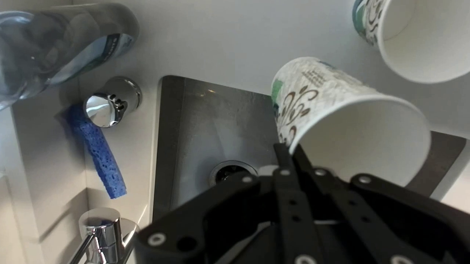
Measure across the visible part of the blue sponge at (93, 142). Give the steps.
Actual size ≈ 12.6 cm
Edges: (73, 105), (123, 195)
Size in pixels = sqrt((123 - 73)^2 + (195 - 105)^2) = 103 px
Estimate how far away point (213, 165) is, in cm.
60.3
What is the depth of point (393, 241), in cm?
7.6
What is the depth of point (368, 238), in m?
0.078
